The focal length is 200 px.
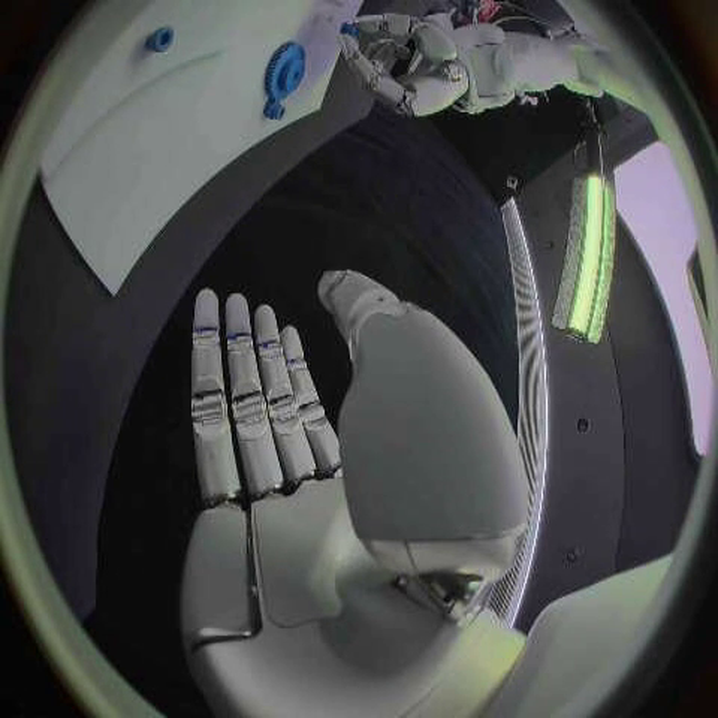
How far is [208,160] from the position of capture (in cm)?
13.2

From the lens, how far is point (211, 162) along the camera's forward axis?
13.7cm

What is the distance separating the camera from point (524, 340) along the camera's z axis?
154.4 centimetres

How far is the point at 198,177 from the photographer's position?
0.434 ft

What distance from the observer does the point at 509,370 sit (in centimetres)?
134.3

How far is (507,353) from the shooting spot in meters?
1.361
